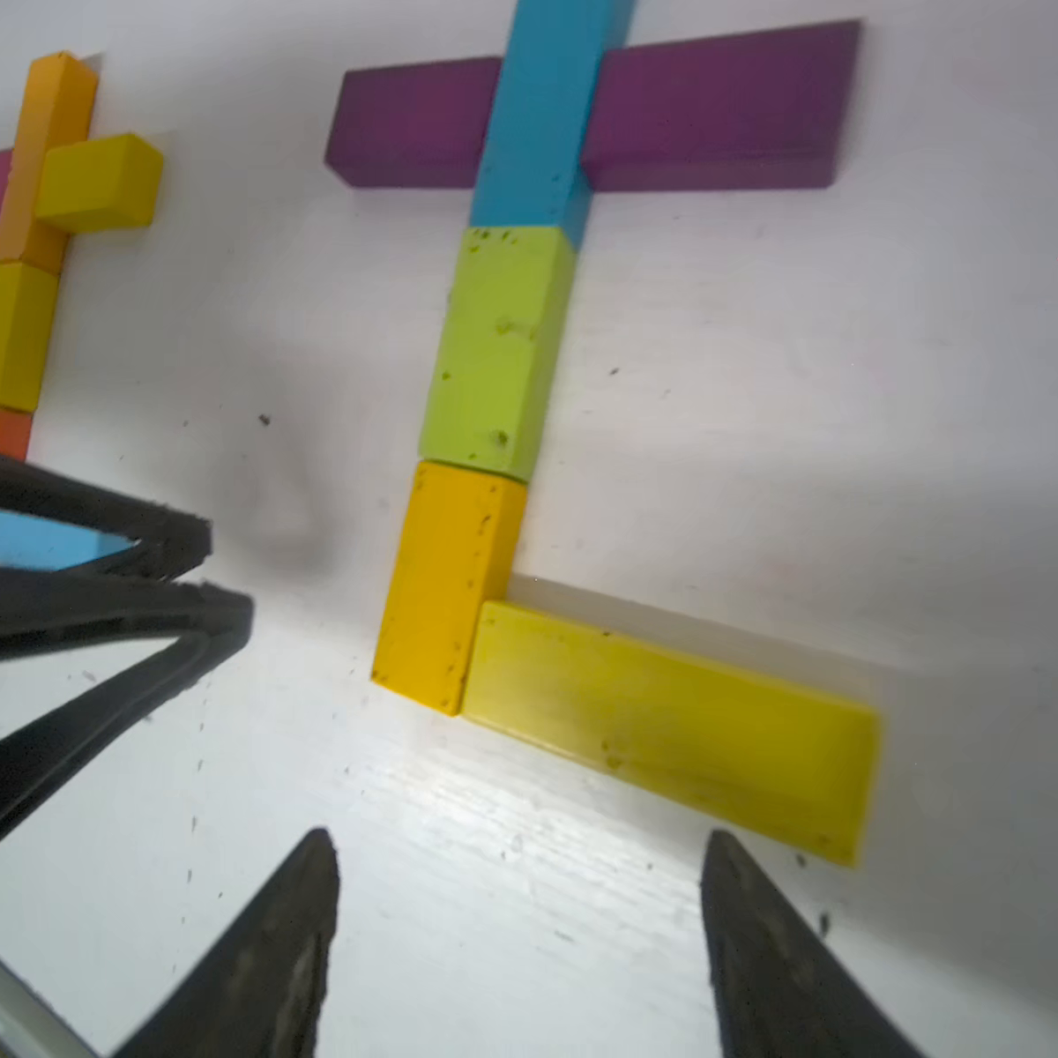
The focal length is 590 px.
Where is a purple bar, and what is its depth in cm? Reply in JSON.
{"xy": [722, 112], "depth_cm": 13.8}
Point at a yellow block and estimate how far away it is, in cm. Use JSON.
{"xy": [740, 743], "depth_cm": 12.4}
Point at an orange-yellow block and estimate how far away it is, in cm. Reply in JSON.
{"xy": [57, 104], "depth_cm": 26.4}
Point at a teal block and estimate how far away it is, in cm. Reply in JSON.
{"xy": [533, 189], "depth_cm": 15.7}
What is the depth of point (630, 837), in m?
0.146
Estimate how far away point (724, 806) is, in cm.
12.5
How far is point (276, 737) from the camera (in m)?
0.194
